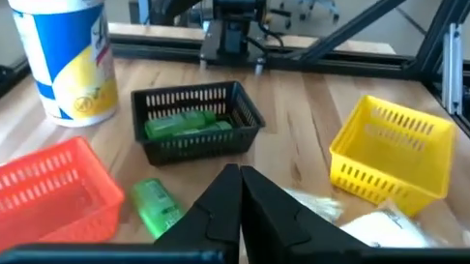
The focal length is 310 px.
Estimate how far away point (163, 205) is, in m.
0.318
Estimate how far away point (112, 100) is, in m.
0.469
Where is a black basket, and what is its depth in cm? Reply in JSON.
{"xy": [221, 98], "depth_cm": 47.0}
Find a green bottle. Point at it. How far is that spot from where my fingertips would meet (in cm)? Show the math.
Where the fingertips would meet: at (239, 185), depth ≈ 11.0 cm
Green bottle: at (161, 213), depth ≈ 31.1 cm
Ahead = object depth − fingertip depth = 31.1 − 11.0 = 20.1 cm
Right of the fingertips ≈ -5.8 cm
Down from the fingertips ≈ 6.3 cm
Total distance = √(ahead² + right² + down²) = √(20.1² + (-5.8)² + 6.3²) = 21.8 cm
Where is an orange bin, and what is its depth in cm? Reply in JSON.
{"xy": [47, 199], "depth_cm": 34.9}
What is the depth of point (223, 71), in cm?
61.2
